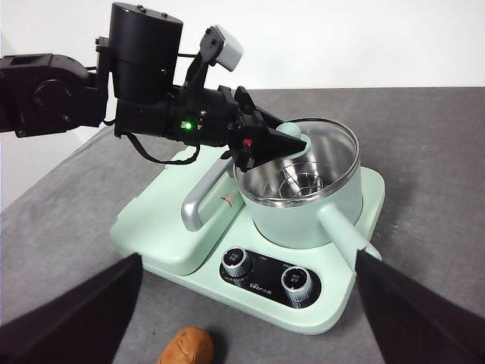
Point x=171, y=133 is 24 cm above the work surface.
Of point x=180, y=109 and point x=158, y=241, point x=180, y=109 is higher.
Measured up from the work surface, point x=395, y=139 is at 0 cm.
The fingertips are 31 cm off the work surface.
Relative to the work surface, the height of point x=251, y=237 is 5 cm.
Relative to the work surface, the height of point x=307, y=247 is 6 cm.
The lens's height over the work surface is 41 cm.
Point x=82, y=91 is 31 cm above the work surface.
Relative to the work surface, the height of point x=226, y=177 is 11 cm.
